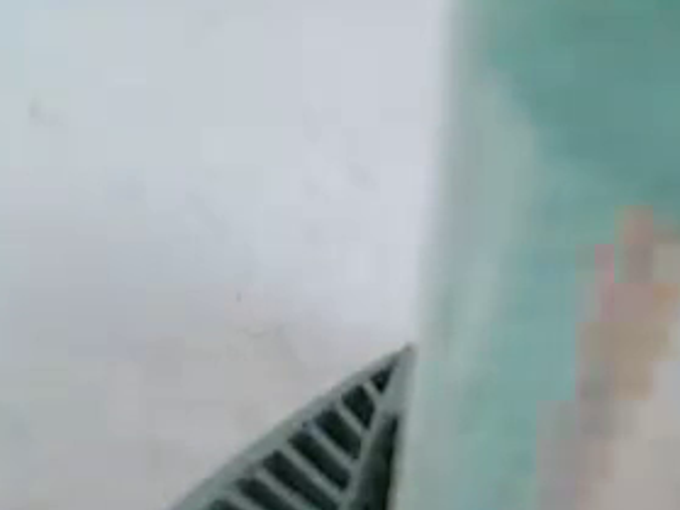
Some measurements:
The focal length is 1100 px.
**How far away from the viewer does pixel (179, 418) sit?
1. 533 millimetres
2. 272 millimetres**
2

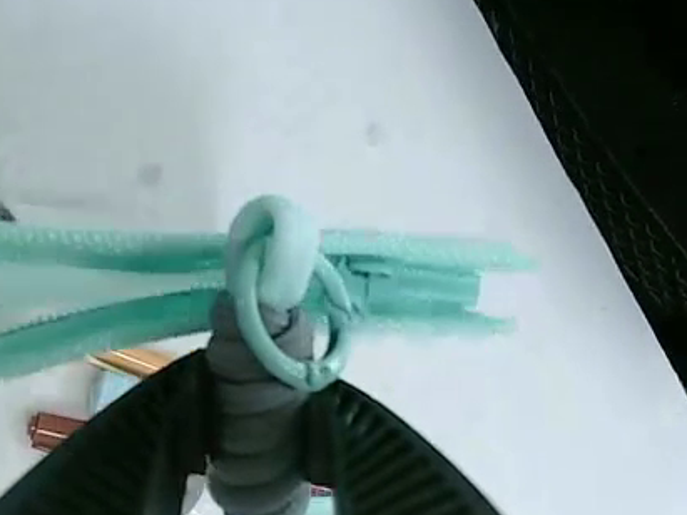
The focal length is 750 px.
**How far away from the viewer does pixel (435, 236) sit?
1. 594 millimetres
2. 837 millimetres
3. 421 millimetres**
3

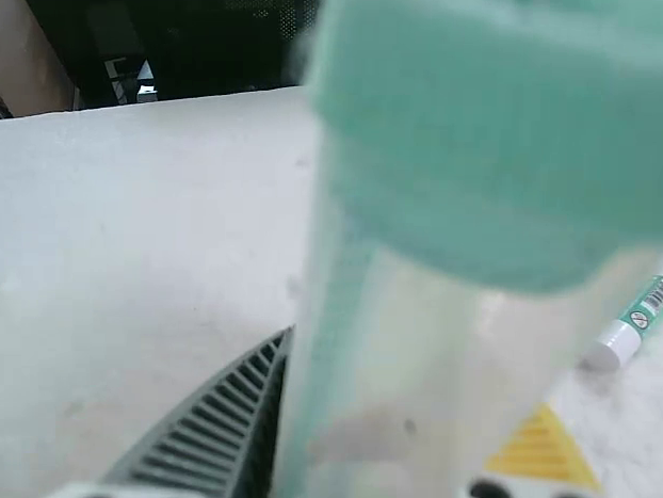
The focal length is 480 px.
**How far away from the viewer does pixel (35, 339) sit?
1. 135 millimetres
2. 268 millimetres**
2

